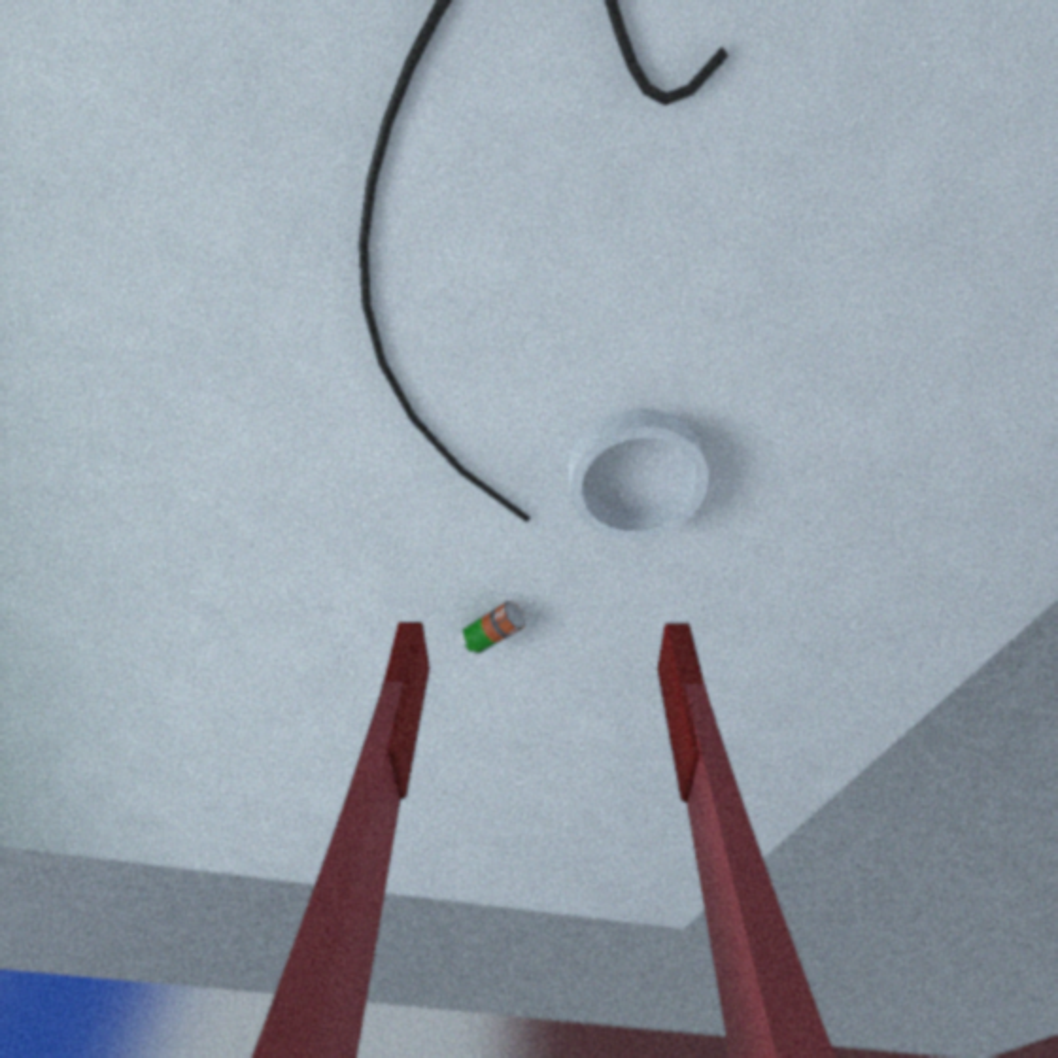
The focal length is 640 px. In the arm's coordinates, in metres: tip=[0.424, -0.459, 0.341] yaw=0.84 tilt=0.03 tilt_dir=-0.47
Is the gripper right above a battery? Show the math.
Battery: at (494, 628)
Where the gripper would land: (539, 284)
Offset right in the picture ≈ -0.037 m
Offset up in the picture ≈ -0.264 m
Picture right, in the arm's axes = (cos(yaw), sin(yaw)) = (cos(0.84), sin(0.84)) = (0.667, 0.745)
Picture up, in the arm's axes = (-sin(yaw), cos(yaw)) = (-0.745, 0.667)
Move = offset right · picture right + offset up · picture up = -0.037 · (0.667, 0.745) + (-0.264) · (-0.745, 0.667) = (0.172, -0.204) m
New position = tip + move = (0.424, -0.459) + (0.172, -0.204) = (0.596, -0.663) m
Distance to move = √(0.172² + (-0.204)²) = 0.267 m
Lined up (within 0.02 m)? 0.267 ≥ 0.02, so no
